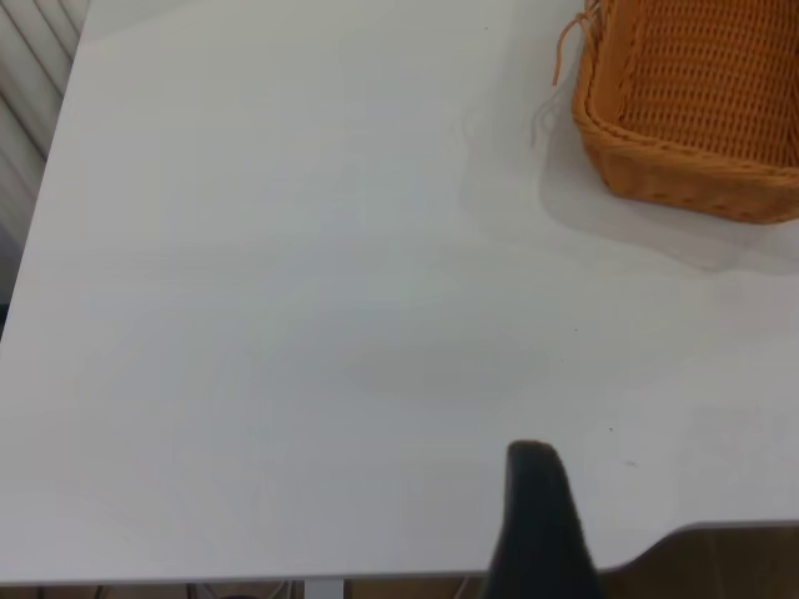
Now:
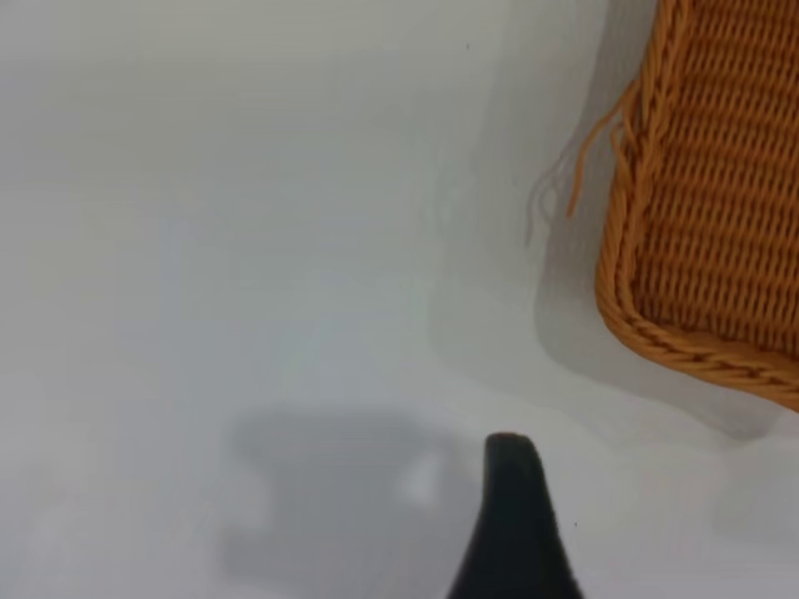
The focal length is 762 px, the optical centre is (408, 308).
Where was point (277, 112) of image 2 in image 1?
[344, 73]
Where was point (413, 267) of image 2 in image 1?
[444, 164]
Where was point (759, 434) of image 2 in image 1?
[726, 266]
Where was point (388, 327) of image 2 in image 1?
[426, 203]
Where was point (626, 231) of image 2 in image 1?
[594, 81]
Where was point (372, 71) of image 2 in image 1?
[413, 46]
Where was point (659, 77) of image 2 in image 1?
out of view
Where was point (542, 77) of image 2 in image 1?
[538, 43]
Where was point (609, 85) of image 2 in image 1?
hidden
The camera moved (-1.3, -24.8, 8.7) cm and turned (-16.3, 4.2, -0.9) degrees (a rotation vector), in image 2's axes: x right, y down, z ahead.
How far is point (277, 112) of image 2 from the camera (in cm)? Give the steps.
Match in image 1: (344, 73)
Lens distortion: small
With the camera's turn undone = (344, 73) rotated by (16.3, -4.2, 0.9) degrees = (279, -201)
Shift in y = -201 − 112 = -313 px
Pixels from centre = -201 − 308 = -509 px
Depth = (focal length × move down − pixels from centre × move ahead) / shift = (762 × (-24.8) − (-509) × 8.7) / (-313) = (-18897.6 − (-4428.3)) / (-313) = -14469.3 / (-313) = 46.2 cm
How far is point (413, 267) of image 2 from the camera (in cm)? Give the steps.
Match in image 1: (444, 164)
Lens distortion: small
With the camera's turn undone = (444, 164) rotated by (16.3, -4.2, 0.9) degrees = (393, -80)
Shift in y = -80 − 267 = -347 px
Pixels from centre = -80 − 308 = -388 px
Depth = (focal length × move down − pixels from centre × move ahead) / shift = (762 × (-24.8) − (-388) × 8.7) / (-347) = (-18897.6 − (-3375.6)) / (-347) = -15522 / (-347) = 44.7 cm
